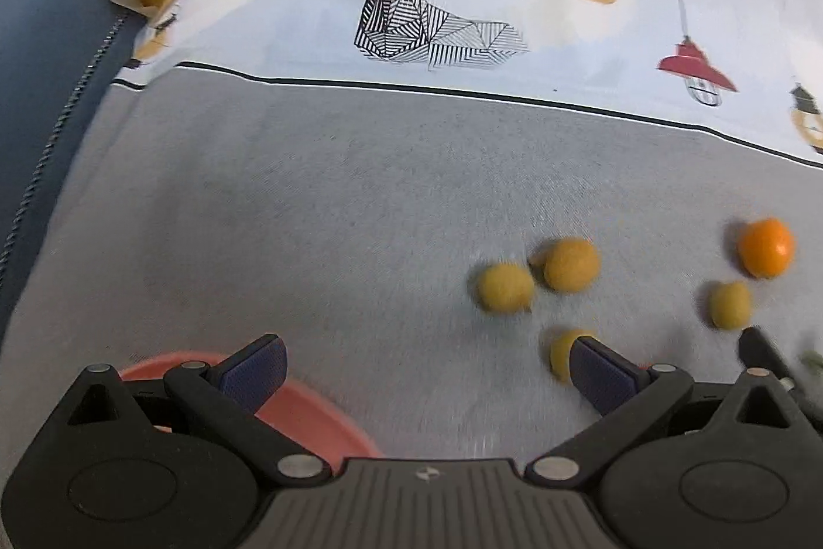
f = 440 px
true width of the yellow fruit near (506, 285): 0.028 meters
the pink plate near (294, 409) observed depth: 0.170 meters
